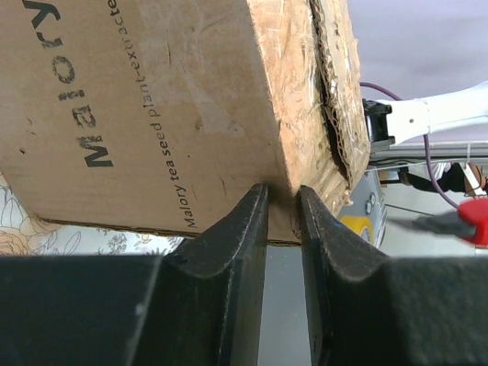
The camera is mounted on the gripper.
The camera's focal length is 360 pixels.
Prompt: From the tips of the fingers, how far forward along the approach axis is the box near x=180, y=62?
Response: Something like 2.2 centimeters.

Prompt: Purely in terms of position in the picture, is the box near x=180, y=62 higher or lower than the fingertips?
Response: The box near x=180, y=62 is higher in the picture.

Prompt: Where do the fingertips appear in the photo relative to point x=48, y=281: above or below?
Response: In the photo, the fingertips are above point x=48, y=281.

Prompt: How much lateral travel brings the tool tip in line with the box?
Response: 3.6 centimeters to the left, roughly.

